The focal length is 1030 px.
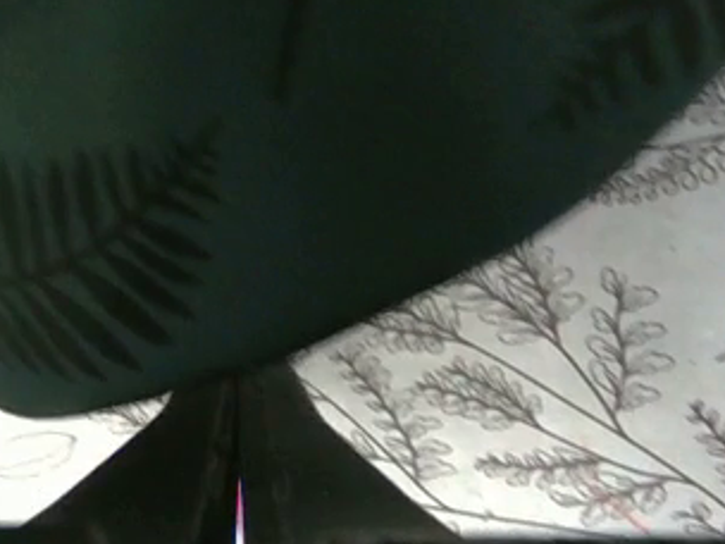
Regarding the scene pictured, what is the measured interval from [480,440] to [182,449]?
65 mm

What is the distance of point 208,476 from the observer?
9.3 cm

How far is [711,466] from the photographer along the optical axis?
15.0 cm

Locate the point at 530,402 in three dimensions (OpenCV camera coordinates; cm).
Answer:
(2.3, 1.8, 14.8)

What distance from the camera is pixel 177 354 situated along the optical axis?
7.5 cm

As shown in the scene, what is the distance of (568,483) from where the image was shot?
15.5 cm

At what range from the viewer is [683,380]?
0.142 meters

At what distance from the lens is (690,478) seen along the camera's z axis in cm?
15.1

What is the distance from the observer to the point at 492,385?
0.148 meters

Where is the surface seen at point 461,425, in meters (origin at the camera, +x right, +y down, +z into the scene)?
(0.014, 0.022, 0.153)

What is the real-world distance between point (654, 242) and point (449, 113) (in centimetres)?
7.8

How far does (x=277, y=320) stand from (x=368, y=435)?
3.50 inches

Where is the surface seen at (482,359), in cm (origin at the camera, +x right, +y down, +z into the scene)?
(1.6, 1.2, 14.6)

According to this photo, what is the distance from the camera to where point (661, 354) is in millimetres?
141

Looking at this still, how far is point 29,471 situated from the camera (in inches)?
6.88
